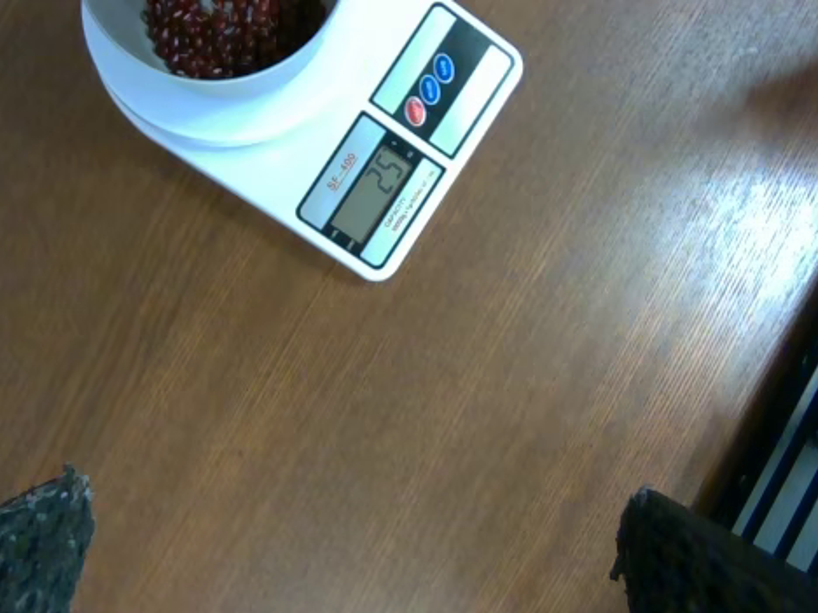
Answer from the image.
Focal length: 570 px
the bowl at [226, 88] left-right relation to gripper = left
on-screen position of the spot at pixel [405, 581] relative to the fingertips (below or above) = below
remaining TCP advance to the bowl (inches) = 7.9
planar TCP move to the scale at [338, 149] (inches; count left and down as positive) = 0.6, -0.7
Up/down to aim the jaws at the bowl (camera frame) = up
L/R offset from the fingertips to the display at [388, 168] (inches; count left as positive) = -0.5
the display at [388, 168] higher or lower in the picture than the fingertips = higher
